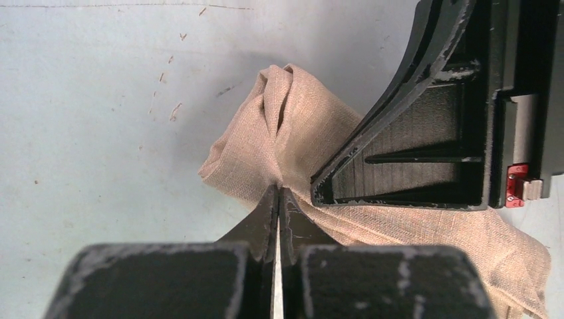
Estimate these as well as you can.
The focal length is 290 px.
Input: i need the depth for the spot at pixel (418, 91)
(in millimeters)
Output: ~119 mm
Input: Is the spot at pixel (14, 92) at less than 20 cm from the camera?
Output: yes
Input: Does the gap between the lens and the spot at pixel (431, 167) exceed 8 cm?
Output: yes
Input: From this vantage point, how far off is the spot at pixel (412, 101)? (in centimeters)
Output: ~12.2 cm
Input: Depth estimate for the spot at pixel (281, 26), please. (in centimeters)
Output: ~18.0 cm
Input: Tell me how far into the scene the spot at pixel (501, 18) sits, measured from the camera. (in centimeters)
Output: ~10.6 cm
